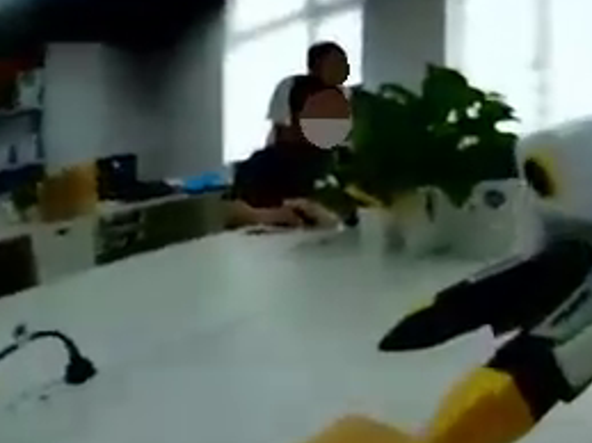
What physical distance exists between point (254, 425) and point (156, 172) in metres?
5.303

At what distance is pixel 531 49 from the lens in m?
2.233

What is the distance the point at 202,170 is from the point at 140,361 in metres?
4.309

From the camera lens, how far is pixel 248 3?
4014mm

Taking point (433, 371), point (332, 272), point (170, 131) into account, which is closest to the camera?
point (433, 371)

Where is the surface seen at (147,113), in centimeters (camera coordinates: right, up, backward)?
(-174.1, 127.4, -523.1)

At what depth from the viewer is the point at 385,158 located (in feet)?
2.935

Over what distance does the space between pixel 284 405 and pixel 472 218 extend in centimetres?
56.9

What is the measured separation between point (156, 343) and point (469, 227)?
565 millimetres

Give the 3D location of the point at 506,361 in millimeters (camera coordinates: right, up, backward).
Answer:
(85, -56, -175)

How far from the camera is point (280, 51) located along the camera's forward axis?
12.271ft

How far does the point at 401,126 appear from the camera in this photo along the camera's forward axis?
0.884 meters

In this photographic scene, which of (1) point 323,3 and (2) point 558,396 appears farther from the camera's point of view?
(1) point 323,3

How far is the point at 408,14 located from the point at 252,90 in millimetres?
1664

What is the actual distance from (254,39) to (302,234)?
10.725ft

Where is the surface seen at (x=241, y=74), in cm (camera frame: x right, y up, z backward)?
(-54.4, 131.7, -415.2)

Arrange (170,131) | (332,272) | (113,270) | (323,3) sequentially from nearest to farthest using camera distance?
(332,272) < (113,270) < (323,3) < (170,131)

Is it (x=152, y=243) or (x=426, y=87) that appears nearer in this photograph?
(x=426, y=87)

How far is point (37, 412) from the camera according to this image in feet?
1.279

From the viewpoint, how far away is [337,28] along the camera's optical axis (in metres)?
3.251

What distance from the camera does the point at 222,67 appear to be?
4.324m

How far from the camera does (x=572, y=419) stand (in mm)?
284

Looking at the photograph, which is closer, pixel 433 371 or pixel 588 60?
pixel 433 371
